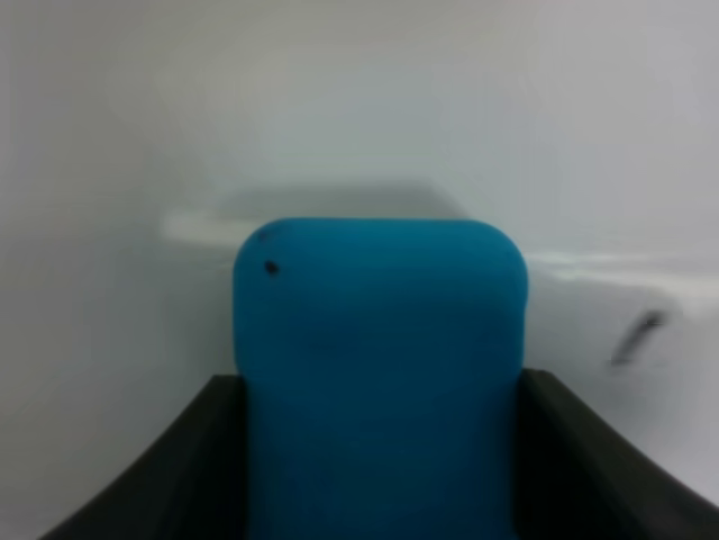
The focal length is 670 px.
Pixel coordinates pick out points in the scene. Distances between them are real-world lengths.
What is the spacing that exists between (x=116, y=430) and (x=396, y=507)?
0.200ft

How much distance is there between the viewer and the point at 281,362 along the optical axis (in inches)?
4.35

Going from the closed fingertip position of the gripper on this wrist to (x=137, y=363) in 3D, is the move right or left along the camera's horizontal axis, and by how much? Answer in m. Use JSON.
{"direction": "left", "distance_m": 0.049}

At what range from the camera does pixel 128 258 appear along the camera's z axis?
140mm

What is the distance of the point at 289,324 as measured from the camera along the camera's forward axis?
0.360 feet

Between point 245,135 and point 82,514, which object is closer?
point 82,514

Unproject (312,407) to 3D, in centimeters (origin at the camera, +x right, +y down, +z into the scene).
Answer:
(-0.7, 2.2, 11.1)

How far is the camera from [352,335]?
0.110 metres

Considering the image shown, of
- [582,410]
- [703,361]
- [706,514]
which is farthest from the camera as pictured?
[703,361]

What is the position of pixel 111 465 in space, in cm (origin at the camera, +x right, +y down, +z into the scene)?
(-4.9, 3.8, 13.7)

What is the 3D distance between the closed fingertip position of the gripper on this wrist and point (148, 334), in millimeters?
54

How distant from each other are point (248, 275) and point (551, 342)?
0.065 metres

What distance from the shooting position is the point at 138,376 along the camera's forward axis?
13.8cm

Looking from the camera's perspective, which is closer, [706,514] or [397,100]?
[706,514]

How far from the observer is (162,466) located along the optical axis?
87 mm

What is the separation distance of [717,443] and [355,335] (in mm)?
80

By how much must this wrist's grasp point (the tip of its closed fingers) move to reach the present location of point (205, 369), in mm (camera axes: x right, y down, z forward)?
(-36, -11, 18)

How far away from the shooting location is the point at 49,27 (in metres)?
0.144

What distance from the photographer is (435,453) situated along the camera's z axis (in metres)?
0.112

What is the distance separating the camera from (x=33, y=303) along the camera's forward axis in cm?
13.9

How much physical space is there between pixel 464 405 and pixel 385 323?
19 mm

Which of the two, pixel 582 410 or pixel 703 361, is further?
pixel 703 361

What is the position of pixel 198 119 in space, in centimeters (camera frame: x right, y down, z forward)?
(-3.3, -3.2, 14.2)

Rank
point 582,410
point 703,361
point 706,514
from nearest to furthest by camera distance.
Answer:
point 706,514, point 582,410, point 703,361

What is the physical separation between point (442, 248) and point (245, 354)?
0.121ft
